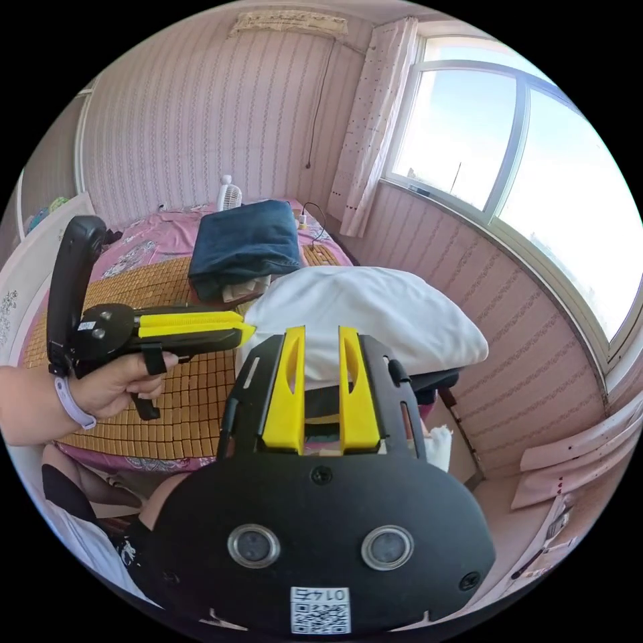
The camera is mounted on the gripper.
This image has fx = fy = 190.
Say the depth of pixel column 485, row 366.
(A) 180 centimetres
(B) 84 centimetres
(B)
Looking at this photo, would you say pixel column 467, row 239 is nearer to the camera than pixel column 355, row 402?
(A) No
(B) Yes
(A)
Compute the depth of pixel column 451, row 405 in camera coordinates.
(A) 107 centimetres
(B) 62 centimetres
(A)
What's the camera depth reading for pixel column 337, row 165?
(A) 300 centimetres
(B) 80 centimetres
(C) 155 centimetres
(C)
